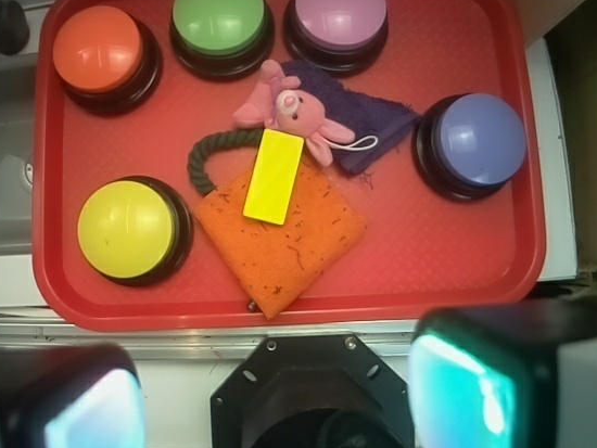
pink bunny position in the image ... (x=288, y=107)
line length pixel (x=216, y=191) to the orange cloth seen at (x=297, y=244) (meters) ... 0.07
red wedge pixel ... No red wedge in view
